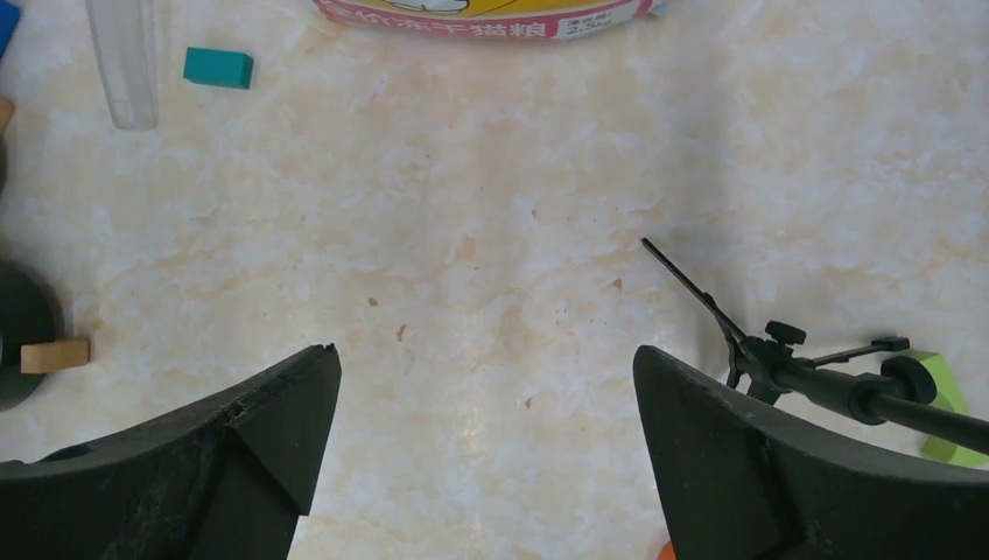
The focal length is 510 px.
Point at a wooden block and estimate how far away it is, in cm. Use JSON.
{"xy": [53, 356], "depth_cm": 38.4}
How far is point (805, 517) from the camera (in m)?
0.067
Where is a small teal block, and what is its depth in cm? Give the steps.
Position in the image: (221, 69)
Opposite edges: (184, 64), (251, 72)
Apparent span = sqrt((251 - 184)^2 + (72 - 64)^2) = 67 px
Actual span: about 5.4 cm
Depth = focal length * actual span / apparent span = 510 * 5.4 / 67 = 41.1 cm
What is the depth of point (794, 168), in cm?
36.4
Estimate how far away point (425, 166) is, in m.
0.391
